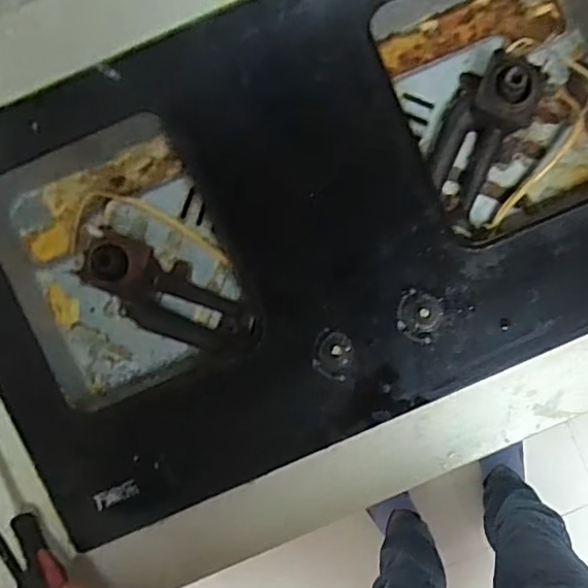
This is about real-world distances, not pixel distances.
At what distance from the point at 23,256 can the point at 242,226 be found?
254 mm

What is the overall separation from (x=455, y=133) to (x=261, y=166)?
200mm

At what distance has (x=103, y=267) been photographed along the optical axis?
62.2cm

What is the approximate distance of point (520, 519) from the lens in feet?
2.70

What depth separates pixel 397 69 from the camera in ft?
2.28

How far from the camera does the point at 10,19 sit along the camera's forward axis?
2.138ft

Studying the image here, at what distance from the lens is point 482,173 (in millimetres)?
629

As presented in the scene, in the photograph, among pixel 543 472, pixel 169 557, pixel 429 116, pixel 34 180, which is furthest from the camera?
pixel 543 472

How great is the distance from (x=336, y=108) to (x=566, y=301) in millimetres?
292

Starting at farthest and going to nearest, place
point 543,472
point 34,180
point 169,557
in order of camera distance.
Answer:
point 543,472 → point 34,180 → point 169,557

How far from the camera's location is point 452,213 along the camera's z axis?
2.046ft

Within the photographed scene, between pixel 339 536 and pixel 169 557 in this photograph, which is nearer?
pixel 169 557

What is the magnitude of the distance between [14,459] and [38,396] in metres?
0.07

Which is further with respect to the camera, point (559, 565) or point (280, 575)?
point (280, 575)

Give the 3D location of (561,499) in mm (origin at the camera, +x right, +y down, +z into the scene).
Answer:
(639, 488, 1252)

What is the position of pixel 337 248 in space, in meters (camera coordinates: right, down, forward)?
(0.047, -0.040, 0.602)

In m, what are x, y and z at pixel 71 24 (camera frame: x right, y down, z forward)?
(-0.192, -0.235, 0.661)

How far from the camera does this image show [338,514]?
0.58 meters

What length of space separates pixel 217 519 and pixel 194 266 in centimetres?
27.1

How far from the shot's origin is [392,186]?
23.60 inches

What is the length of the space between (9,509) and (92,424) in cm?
11.7

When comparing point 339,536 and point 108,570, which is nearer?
point 108,570

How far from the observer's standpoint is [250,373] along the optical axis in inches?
24.26
